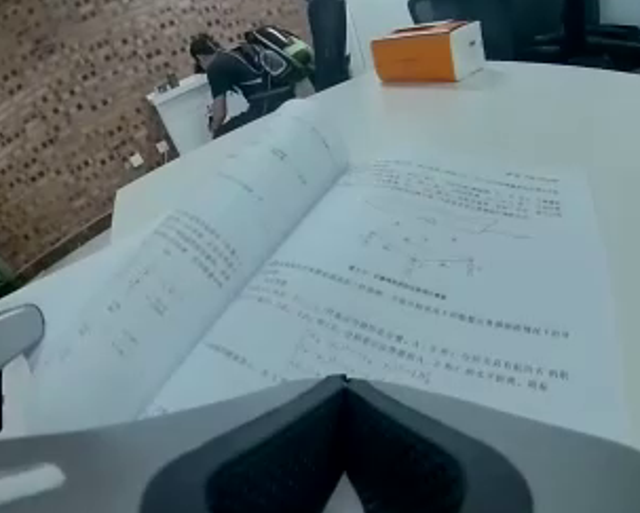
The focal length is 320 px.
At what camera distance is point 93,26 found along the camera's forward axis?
1.71 metres

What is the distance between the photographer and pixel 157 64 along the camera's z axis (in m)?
2.07

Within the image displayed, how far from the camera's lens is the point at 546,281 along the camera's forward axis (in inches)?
4.71

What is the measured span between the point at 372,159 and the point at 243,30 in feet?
9.10

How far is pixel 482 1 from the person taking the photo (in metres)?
1.05

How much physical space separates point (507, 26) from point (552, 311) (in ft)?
5.18

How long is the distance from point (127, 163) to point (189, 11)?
1292 mm

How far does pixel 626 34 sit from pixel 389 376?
2.15 m

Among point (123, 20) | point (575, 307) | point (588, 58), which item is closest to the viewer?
point (575, 307)

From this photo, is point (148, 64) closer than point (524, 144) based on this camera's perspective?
No

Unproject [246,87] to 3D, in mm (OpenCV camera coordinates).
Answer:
(-397, -862, 1492)

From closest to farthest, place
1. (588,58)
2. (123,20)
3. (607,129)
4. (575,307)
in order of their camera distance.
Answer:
(575,307), (607,129), (588,58), (123,20)

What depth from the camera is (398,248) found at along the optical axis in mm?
164

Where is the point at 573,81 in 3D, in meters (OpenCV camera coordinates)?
(0.295, -0.200, 0.268)

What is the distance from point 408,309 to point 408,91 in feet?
1.17

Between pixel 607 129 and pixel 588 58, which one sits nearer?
pixel 607 129

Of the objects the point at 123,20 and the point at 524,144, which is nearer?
the point at 524,144

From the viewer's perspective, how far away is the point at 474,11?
3.595 ft

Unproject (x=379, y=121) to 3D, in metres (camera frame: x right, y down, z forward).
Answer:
(0.063, -0.146, 0.319)

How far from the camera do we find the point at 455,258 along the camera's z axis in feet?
0.48

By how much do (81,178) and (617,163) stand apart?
2.93 m

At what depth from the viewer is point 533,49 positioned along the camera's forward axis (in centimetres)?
88.8

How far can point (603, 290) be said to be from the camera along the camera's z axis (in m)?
0.10
